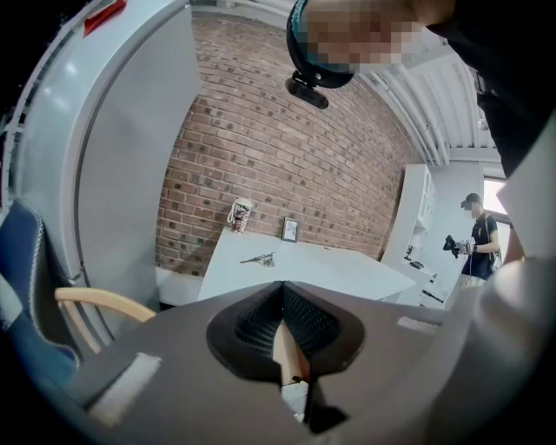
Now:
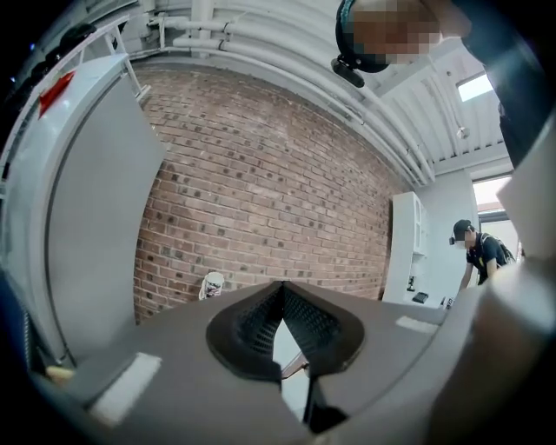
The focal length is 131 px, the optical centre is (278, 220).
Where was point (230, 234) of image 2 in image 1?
[259, 166]
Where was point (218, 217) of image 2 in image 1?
[249, 149]
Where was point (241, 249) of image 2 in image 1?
[267, 181]
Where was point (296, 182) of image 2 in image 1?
[321, 128]
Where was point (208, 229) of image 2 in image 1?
[239, 159]
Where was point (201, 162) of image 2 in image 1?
[234, 98]
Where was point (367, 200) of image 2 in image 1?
[383, 161]
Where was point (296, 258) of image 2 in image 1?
[315, 198]
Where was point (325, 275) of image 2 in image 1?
[337, 220]
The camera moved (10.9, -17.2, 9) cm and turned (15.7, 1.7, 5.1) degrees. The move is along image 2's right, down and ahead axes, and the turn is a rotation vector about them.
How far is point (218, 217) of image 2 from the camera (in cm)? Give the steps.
Match in image 1: (249, 149)
Lens distortion: small
Without the rotation = (249, 149) rotated by (-15.7, -1.7, -5.1) degrees = (244, 193)
Parallax in x = 244 - 218 = 26 px
Pixels from centre = 244 - 278 = -34 px
Depth = (focal length · move right - pixels from centre · move ahead) / parallax = (131 · 10.9 - (-34) · 9) / 26 = (1427.9 - (-306)) / 26 = 1733.9 / 26 = 66.7 cm
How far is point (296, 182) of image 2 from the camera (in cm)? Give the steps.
Match in image 1: (321, 128)
Lens distortion: too large to triangulate
Estimated depth ≈ 85.9 cm
